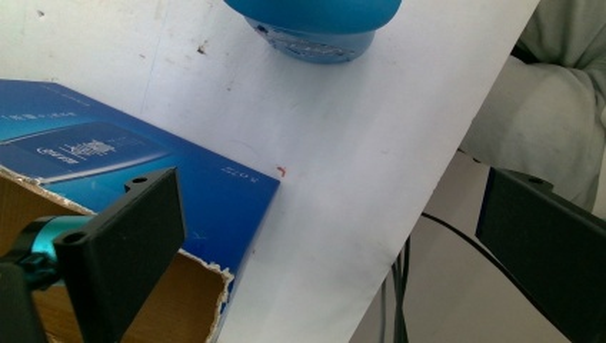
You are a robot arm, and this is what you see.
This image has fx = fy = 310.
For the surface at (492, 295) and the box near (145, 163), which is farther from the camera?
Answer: The surface at (492, 295)
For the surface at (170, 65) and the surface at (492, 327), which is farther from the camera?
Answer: The surface at (492, 327)
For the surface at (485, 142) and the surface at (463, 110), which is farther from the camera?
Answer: The surface at (485, 142)
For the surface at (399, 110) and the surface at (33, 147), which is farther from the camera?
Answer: The surface at (399, 110)
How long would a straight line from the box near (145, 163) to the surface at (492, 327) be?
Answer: 52.7 inches
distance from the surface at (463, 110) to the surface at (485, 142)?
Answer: 6.2 inches
